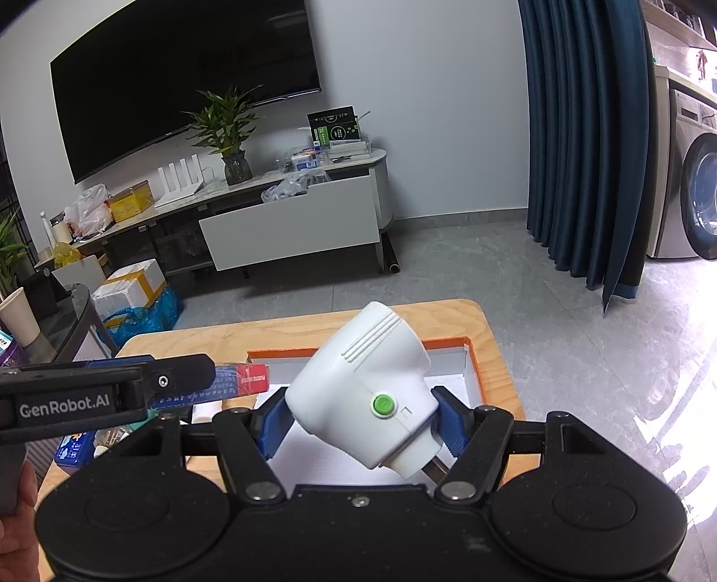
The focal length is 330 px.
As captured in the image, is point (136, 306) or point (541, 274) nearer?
point (136, 306)

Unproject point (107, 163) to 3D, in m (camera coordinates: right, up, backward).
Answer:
(-1.255, 0.753, -1.191)

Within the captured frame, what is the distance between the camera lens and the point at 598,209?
32.92 inches

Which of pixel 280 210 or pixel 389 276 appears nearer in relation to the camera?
pixel 280 210

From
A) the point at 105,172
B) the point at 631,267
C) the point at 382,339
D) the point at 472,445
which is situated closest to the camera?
the point at 472,445

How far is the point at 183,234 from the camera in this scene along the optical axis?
1.215 m

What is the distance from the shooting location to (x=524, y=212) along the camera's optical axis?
1469 mm

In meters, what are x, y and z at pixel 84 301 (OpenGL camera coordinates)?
(-0.598, 0.028, -0.548)

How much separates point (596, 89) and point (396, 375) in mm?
1152

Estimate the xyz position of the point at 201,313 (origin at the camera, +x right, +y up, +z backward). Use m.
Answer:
(-0.650, 0.001, -1.274)

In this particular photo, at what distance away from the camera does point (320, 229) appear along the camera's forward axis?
1076mm

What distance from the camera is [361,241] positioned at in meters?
1.104

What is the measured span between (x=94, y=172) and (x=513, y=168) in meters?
2.091

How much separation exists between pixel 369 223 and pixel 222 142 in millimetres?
656

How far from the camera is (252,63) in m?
1.010

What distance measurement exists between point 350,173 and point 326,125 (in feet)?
1.081

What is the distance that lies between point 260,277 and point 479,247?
3.163 ft

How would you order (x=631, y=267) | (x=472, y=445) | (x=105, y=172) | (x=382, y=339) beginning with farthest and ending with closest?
(x=105, y=172), (x=631, y=267), (x=382, y=339), (x=472, y=445)

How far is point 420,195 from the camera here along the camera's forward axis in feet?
4.794

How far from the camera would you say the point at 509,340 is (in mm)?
889

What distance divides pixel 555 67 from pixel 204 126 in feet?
4.357

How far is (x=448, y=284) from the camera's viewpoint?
1.166 metres

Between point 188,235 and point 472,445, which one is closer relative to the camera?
point 472,445
